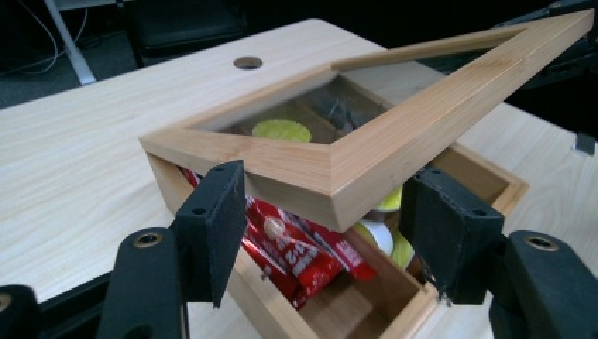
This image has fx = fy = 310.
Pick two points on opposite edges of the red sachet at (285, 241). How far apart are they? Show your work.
Real size ≈ 2.6 cm
Edges: (271, 255), (299, 229)
Apparent size = √((299 − 271)² + (255 − 229)²) = 38 px
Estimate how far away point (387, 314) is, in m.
0.230
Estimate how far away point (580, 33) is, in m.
0.193
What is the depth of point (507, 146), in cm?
40.6
